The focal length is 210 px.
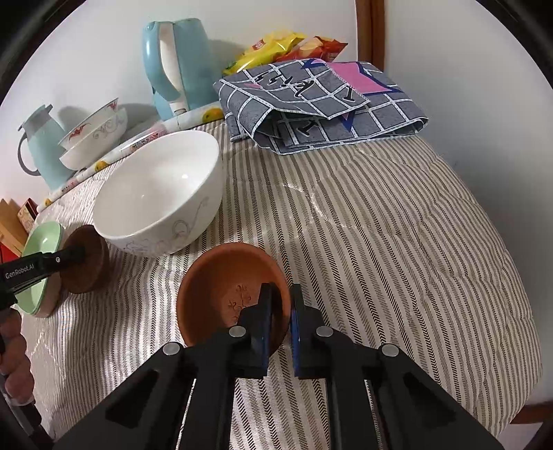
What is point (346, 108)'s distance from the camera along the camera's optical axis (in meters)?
0.223

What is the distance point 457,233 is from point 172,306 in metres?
0.255

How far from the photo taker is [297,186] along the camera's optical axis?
0.644 feet

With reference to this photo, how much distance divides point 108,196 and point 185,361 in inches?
6.59

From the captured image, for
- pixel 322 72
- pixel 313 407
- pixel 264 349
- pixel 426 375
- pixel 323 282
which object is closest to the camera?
pixel 426 375

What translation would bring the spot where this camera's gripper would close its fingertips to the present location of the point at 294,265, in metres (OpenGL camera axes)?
(0.009, 0.015, -0.023)

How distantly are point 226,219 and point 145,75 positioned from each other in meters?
0.479

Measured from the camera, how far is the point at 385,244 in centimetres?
15.3

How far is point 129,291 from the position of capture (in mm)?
148

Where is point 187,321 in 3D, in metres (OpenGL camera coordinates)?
(-0.054, -0.049, -0.107)

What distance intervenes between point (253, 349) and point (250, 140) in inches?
9.71

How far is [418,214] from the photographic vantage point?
0.164 meters

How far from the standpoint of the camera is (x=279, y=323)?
0.104 m

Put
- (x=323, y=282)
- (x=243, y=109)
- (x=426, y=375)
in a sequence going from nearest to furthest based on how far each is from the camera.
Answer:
(x=426, y=375), (x=323, y=282), (x=243, y=109)

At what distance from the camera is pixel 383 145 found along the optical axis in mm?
226

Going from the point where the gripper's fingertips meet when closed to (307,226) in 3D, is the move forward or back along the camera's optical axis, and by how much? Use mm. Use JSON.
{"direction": "forward", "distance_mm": 41}

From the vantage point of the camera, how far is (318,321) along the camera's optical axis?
0.288 ft

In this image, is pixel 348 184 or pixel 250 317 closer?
pixel 250 317

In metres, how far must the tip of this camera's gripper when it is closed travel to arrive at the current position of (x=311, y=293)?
0.022

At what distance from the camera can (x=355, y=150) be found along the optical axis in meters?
0.224

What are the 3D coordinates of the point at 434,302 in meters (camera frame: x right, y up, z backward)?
(0.113, -0.049, -0.120)

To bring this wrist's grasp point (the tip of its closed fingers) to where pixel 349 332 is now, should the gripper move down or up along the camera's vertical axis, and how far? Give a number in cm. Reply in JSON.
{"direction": "down", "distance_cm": 2.4}

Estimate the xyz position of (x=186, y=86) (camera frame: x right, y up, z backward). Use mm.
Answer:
(-159, 253, -271)

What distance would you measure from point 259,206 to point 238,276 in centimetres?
7.7

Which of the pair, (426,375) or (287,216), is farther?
(287,216)

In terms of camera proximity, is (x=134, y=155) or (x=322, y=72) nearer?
(x=134, y=155)

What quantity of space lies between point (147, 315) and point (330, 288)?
145mm
